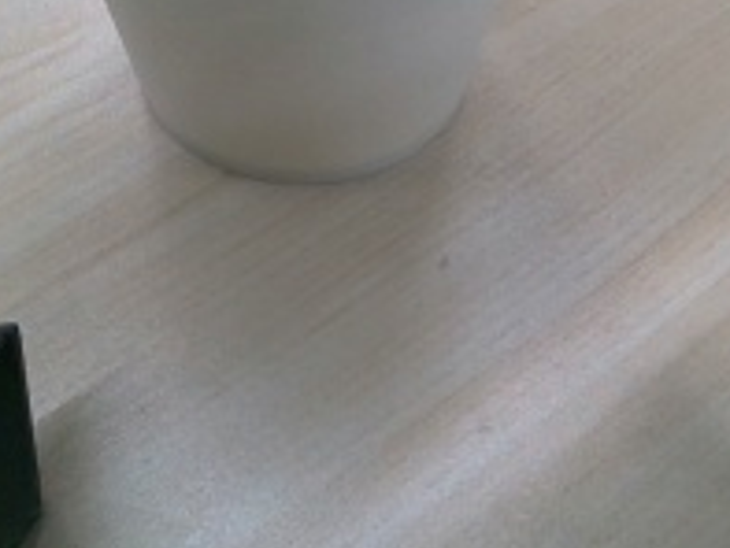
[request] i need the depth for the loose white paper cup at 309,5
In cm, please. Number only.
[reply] 9
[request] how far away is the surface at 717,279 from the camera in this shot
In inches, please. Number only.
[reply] 5
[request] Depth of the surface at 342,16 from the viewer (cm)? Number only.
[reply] 10
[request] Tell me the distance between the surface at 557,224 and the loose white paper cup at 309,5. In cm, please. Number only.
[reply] 5
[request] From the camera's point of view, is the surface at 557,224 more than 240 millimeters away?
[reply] no
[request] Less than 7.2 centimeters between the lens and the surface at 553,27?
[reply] no
